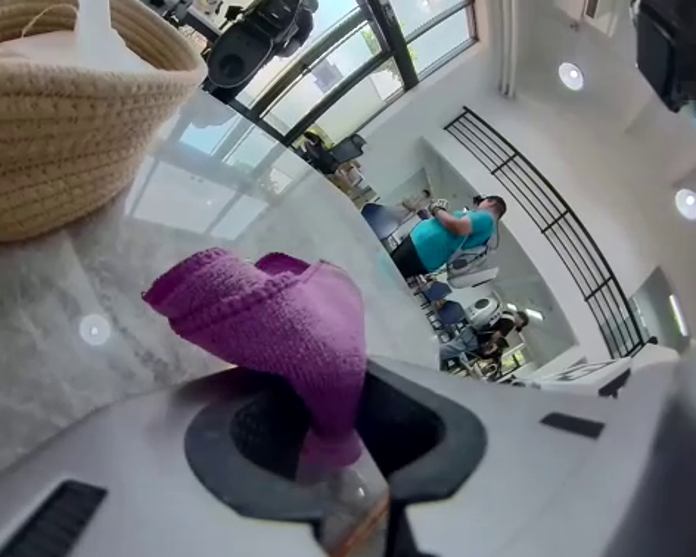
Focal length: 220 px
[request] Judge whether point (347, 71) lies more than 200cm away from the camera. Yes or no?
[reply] yes
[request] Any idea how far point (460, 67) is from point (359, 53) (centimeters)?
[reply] 226cm
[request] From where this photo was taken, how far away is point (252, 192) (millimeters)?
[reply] 258mm
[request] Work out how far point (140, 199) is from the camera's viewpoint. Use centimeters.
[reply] 11cm
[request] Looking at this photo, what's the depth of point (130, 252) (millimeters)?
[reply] 97mm
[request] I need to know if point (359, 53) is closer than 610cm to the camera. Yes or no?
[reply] yes
